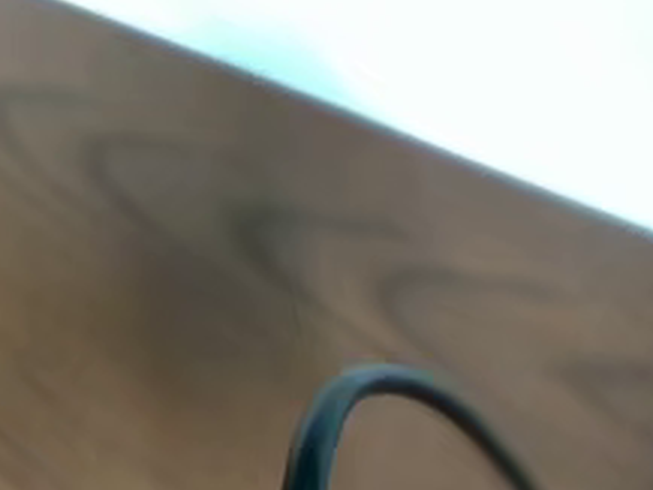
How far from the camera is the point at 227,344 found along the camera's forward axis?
0.503 m

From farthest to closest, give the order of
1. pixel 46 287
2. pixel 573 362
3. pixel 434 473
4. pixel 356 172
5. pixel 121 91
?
pixel 121 91
pixel 356 172
pixel 46 287
pixel 573 362
pixel 434 473

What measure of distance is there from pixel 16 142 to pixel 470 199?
11.01 inches

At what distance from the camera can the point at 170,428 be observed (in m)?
0.472

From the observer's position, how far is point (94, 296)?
52.6 cm

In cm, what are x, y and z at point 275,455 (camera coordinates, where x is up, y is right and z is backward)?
(-10.1, -2.5, -46.1)

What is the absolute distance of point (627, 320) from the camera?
505 mm

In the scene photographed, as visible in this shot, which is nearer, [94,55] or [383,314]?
[383,314]

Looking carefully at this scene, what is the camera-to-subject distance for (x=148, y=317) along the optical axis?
1.692 feet

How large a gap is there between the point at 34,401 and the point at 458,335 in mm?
218

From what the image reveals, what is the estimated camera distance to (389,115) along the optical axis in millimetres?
595

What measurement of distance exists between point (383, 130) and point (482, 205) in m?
0.082

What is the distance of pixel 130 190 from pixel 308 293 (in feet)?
0.428

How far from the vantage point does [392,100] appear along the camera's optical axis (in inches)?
22.98

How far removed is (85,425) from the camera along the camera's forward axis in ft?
1.558

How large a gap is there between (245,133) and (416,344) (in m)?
0.182

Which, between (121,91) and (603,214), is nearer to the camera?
(603,214)

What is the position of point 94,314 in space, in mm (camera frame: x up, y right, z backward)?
(-37, -125, -518)

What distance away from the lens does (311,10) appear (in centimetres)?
56.8

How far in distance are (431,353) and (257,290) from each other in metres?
0.100

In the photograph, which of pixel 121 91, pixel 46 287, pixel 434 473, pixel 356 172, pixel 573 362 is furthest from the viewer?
pixel 121 91

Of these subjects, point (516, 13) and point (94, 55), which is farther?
point (94, 55)

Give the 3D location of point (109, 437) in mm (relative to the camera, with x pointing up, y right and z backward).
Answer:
(-95, -106, -470)
